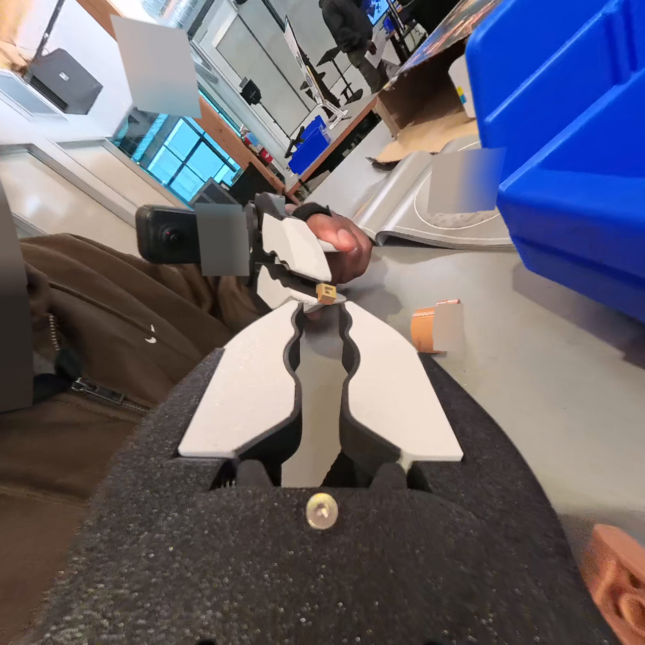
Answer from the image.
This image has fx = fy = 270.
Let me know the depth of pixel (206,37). Around 438.7 cm.
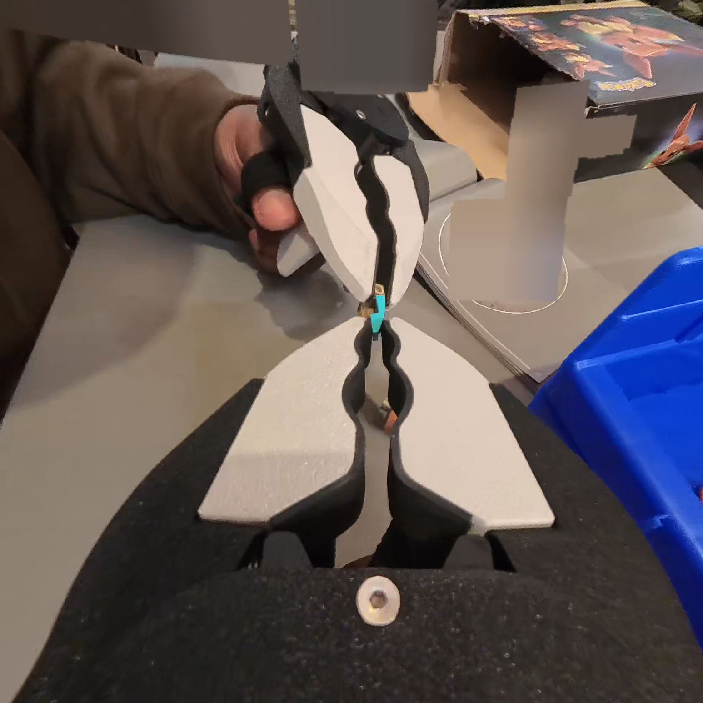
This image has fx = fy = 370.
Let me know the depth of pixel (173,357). Around 24.7 cm.
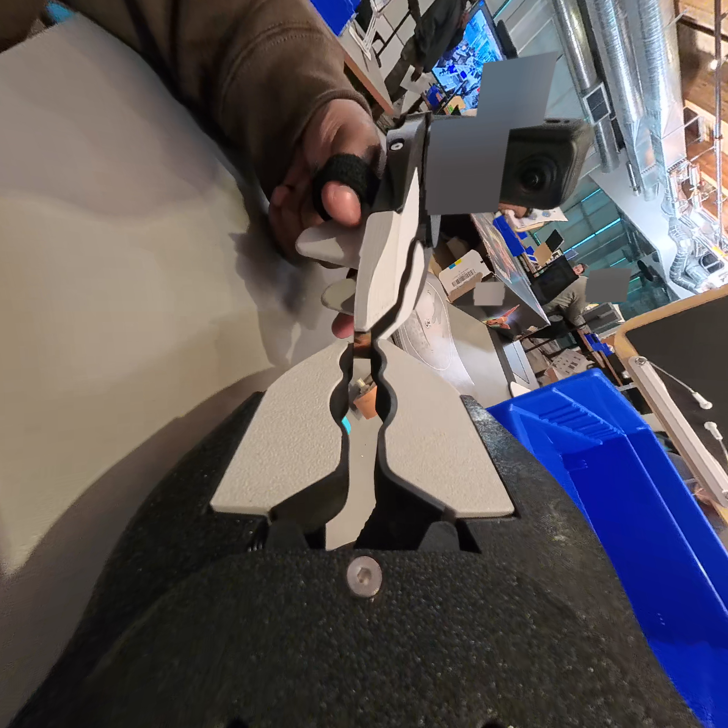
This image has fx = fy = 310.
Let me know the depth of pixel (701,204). Around 462.6 cm.
